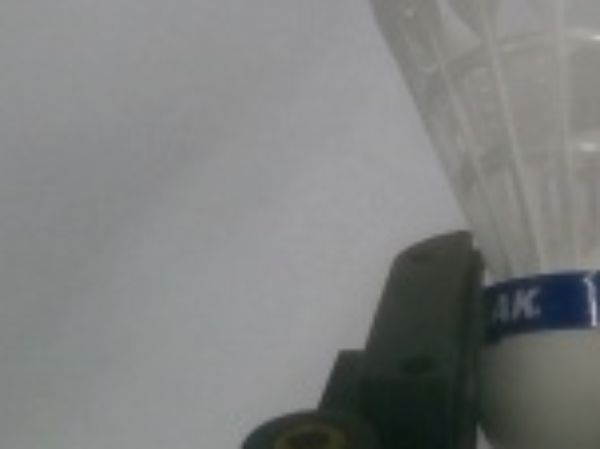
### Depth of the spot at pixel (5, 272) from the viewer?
22.1 cm

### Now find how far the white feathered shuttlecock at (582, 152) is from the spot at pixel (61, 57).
19.1 cm

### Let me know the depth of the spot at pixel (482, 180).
8.3 cm

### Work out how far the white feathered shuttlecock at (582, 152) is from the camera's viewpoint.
7.7 cm

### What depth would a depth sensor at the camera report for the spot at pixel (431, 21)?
8.4 cm

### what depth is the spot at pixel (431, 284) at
8.9 cm

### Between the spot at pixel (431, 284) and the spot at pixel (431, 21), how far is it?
2.6 cm

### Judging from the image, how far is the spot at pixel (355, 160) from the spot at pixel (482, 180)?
16.1 cm

